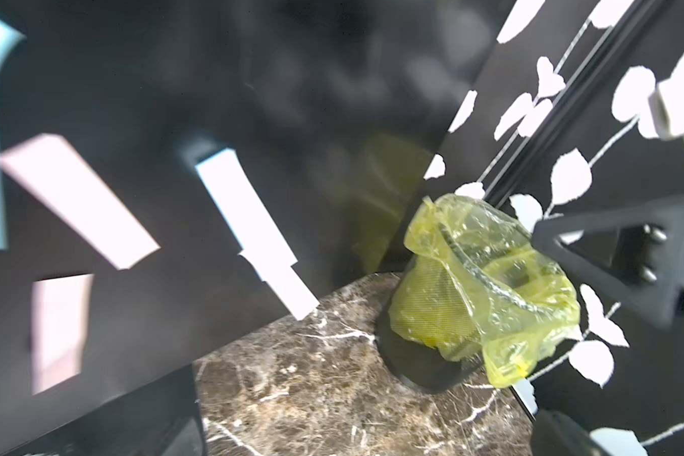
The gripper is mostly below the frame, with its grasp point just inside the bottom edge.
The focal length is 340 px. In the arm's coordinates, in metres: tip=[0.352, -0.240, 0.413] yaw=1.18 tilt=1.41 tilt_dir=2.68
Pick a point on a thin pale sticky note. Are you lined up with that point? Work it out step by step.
Thin pale sticky note: at (45, 164)
Going straight down, the gripper lands: below the picture
Offset right in the picture ≈ -0.130 m
Offset up in the picture ≈ 0.079 m
Picture right, in the arm's axes = (cos(yaw), sin(yaw)) = (cos(1.18), sin(1.18)) = (0.381, 0.925)
Picture up, in the arm's axes = (-sin(yaw), cos(yaw)) = (-0.925, 0.381)
Move = offset right × picture right + offset up × picture up = -0.130 × (0.381, 0.925) + 0.079 × (-0.925, 0.381) = (-0.123, -0.090) m
Goal = tip + move = (0.352, -0.240) + (-0.123, -0.090) = (0.229, -0.330) m
Length of the move = √((-0.123)² + (-0.090)²) = 0.152 m
Lined up (within 0.02 m)? 0.152 ≥ 0.02, so no
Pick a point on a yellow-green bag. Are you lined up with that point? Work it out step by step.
Yellow-green bag: at (485, 296)
Going straight down, the gripper lands: below the picture
Offset right in the picture ≈ 0.243 m
Offset up in the picture ≈ 0.269 m
Picture right, in the arm's axes = (cos(yaw), sin(yaw)) = (cos(1.18), sin(1.18)) = (0.381, 0.925)
Picture up, in the arm's axes = (-sin(yaw), cos(yaw)) = (-0.925, 0.381)
Move = offset right × picture right + offset up × picture up = 0.243 × (0.381, 0.925) + 0.269 × (-0.925, 0.381) = (-0.156, 0.327) m
Goal = tip + move = (0.352, -0.240) + (-0.156, 0.327) = (0.196, 0.087) m
Length of the move = √((-0.156)² + 0.327²) = 0.362 m
Lined up (within 0.02 m)? 0.362 ≥ 0.02, so no
